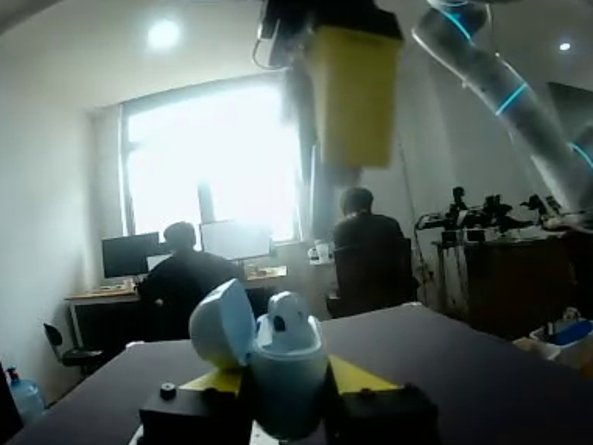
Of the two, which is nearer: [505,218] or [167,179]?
[505,218]

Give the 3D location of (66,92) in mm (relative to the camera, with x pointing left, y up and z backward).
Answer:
(2060, 1204, -2250)

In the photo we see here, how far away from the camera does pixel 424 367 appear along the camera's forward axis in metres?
0.381

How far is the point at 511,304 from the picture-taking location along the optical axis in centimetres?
148.3

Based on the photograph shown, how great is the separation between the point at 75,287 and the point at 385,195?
112.25 inches

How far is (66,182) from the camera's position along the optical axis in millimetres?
2308

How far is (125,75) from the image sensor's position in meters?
2.358

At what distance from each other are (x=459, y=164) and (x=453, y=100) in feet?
2.079

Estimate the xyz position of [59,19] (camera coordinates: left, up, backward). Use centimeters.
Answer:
(150.3, 133.9, -138.8)

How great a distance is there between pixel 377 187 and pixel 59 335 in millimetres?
2743

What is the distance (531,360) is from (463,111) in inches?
119.24

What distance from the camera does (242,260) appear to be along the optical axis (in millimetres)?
2482

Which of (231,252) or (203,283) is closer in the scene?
(203,283)

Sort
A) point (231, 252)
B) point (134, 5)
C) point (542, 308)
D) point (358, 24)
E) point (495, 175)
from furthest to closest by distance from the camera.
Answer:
1. point (495, 175)
2. point (231, 252)
3. point (134, 5)
4. point (542, 308)
5. point (358, 24)

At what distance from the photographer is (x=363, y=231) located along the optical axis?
1764 millimetres

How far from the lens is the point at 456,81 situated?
273.7cm

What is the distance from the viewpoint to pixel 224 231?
2.458 m

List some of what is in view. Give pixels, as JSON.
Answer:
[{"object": "case", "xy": [294, 383]}]
